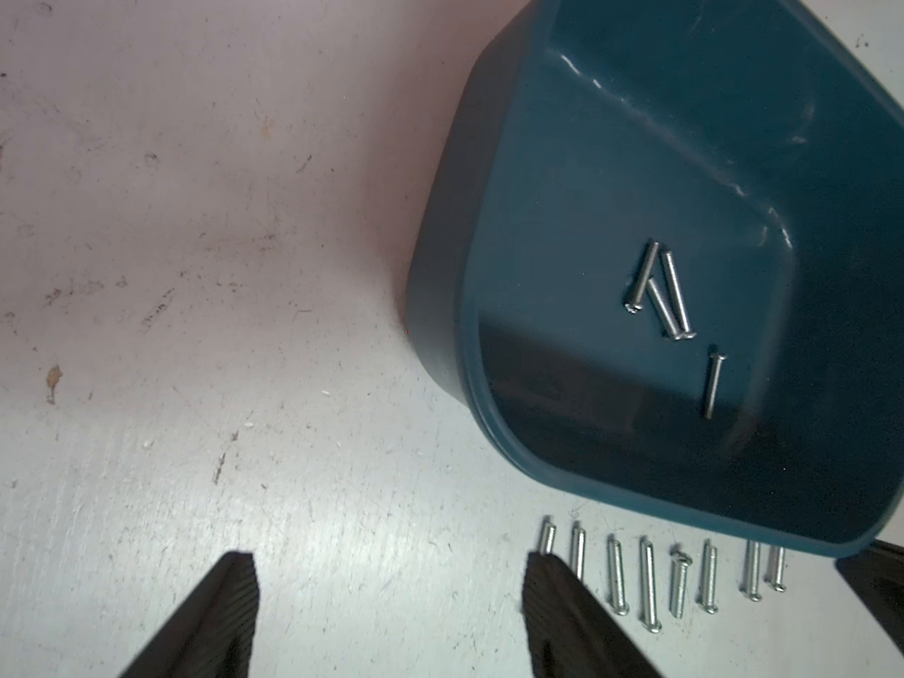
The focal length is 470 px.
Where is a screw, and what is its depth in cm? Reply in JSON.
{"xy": [650, 251], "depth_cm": 22.2}
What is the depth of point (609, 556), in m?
0.23
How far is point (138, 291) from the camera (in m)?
0.15
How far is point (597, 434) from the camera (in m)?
0.22
